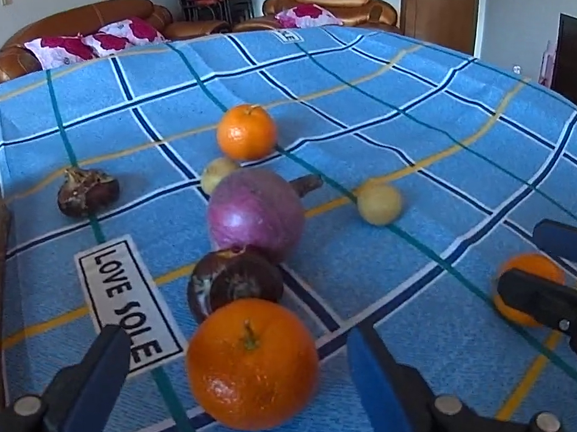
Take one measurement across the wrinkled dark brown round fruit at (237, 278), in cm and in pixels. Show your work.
Actual size: about 4.0 cm
Edges: (187, 291), (277, 268)
Apparent size = sqrt((277 - 187)^2 + (291 - 268)^2) = 93 px
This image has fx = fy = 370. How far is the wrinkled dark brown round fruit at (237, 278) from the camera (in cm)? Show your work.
Depth = focal length * actual size / apparent size = 370 * 4.0 / 93 = 15.9 cm
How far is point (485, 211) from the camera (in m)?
0.221
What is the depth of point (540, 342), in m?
0.137
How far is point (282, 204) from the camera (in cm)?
17.1
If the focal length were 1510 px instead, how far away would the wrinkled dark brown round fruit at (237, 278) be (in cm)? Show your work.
Depth = focal length * actual size / apparent size = 1510 * 4.0 / 93 = 64.9 cm
